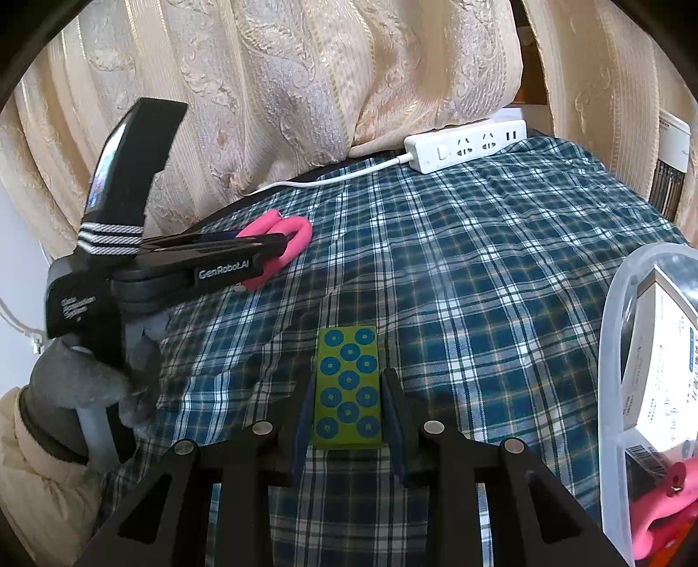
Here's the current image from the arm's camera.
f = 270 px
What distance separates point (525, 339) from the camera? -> 0.120 meters.
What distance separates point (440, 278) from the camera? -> 0.169 meters.
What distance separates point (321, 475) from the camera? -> 0.111 meters.
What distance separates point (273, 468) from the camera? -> 0.065 meters.
